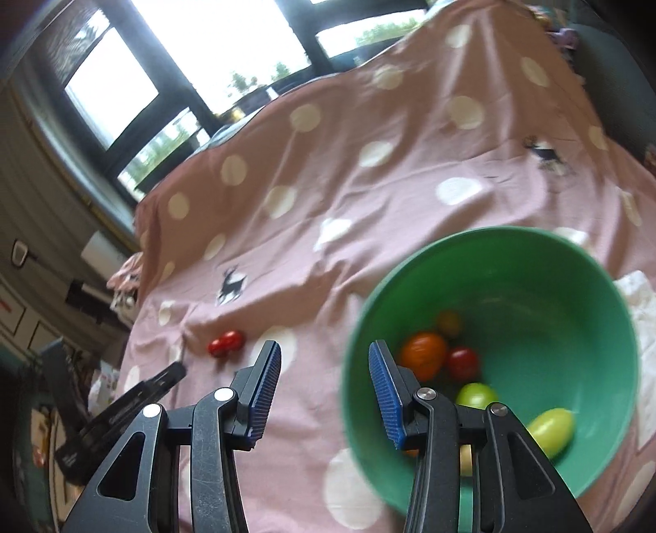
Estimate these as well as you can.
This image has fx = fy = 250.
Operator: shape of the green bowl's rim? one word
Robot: round
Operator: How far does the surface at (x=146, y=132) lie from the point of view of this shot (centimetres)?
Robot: The camera is 82.8 cm from the surface at (x=146, y=132).
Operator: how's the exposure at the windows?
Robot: overexposed, mostly blown out
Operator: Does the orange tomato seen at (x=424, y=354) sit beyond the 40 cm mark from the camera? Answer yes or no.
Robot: no
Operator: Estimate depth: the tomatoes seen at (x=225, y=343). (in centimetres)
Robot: Around 30.8 cm.
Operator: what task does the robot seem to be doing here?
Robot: Looks like it's picking up small fruits or veggies and gathering them in the bowl.
